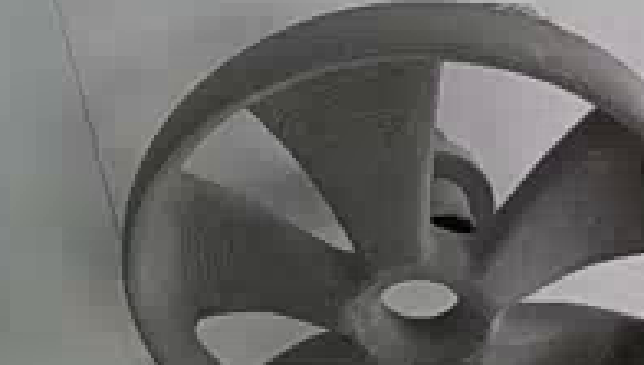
nearer the camera? the point at (34, 175) or the point at (484, 215)
Options: the point at (34, 175) | the point at (484, 215)
the point at (484, 215)

Between the point at (50, 47) and the point at (31, 103), how far is it?
Options: 3.7 cm | 6.5 cm | 2.1 cm
3.7 cm

In this picture, how far from the camera is the point at (126, 1)?
Options: 19.5 cm | 41.7 cm
41.7 cm

Quick one: depth of the point at (31, 103)?
Options: 44.0 cm | 21.3 cm
44.0 cm

Please tell me the depth of the point at (50, 47) as seen from the camera.
Options: 42.7 cm | 84.7 cm
42.7 cm

Find the distance between the point at (211, 60) and the camera.
Options: 42.8 cm | 72.0 cm | 203.7 cm | 121.1 cm
42.8 cm

At what distance from the camera does the point at (44, 57) appear?
Options: 5.5 cm | 42.9 cm | 10.9 cm | 21.6 cm
42.9 cm

